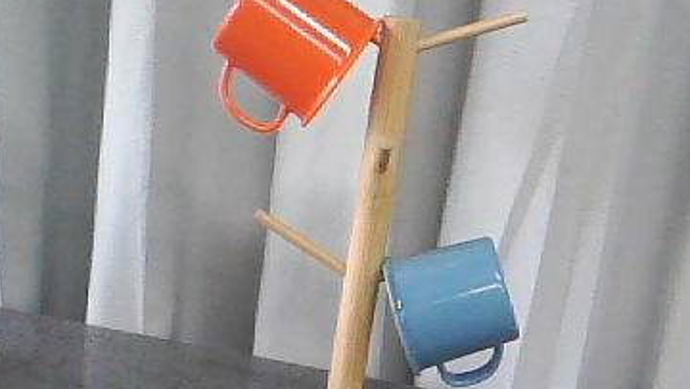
(1) Depth to the cup at (451,307), please.
Solution: 54 cm
(2) gripper aperture needed for the cup at (451,307)?
Solution: 7 cm
